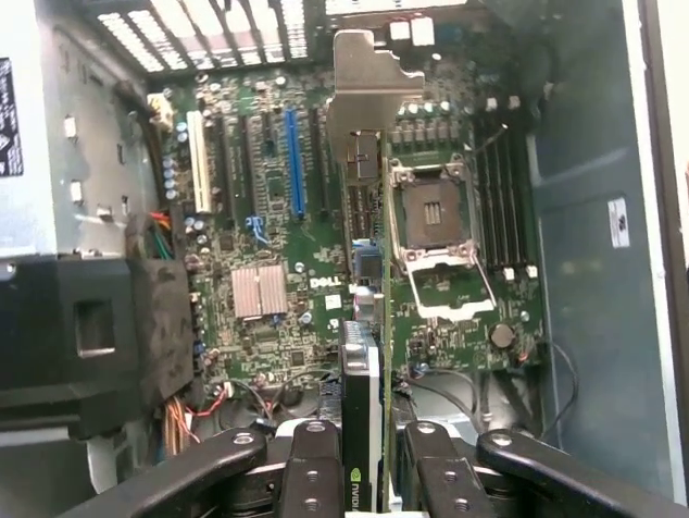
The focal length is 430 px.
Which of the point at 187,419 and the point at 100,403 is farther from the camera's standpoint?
the point at 187,419

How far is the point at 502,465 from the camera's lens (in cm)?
9.3

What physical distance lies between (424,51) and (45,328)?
1.153 ft

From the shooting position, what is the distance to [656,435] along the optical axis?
0.248m

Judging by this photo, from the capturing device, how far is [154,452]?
313 mm

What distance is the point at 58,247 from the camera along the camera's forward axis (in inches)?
8.99

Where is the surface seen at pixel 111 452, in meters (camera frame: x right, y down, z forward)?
(-0.143, 0.119, 0.258)

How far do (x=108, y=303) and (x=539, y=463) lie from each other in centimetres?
23.6

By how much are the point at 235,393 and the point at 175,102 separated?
260 millimetres

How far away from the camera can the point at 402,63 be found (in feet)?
1.255

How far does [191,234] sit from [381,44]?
23.1cm

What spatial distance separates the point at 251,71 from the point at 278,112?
4.5 cm

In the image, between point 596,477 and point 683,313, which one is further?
point 683,313

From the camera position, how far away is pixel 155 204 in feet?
1.197

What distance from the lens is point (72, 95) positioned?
0.849ft

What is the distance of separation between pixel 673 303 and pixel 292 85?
0.323 meters

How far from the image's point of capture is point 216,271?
14.65 inches

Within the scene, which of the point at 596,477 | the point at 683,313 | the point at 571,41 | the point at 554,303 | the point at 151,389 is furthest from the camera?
the point at 554,303

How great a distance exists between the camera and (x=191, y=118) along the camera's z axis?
14.21 inches

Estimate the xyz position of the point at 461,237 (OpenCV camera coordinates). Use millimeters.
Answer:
(103, -19, 379)

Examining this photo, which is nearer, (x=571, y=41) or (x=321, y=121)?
(x=571, y=41)

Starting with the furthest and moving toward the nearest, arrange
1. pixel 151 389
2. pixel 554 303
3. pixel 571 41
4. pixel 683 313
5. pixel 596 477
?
pixel 554 303, pixel 571 41, pixel 151 389, pixel 683 313, pixel 596 477

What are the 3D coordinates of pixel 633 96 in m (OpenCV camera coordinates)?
(0.162, -0.091, 0.239)
